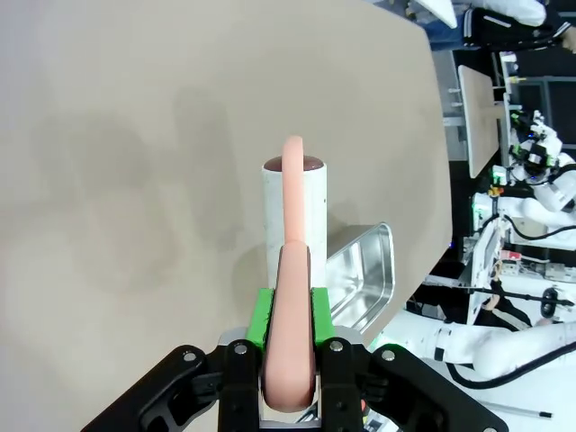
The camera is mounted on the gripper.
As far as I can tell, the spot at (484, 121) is 170 cm from the camera.
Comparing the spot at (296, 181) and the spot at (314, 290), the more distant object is the spot at (296, 181).
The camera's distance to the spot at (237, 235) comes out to 32 cm.
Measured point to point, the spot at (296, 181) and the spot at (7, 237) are 20 cm apart.
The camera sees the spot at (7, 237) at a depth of 17 cm.
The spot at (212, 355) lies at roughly 11 cm from the camera.
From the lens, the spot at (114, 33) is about 21 cm away.
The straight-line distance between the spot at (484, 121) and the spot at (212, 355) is 213 cm.
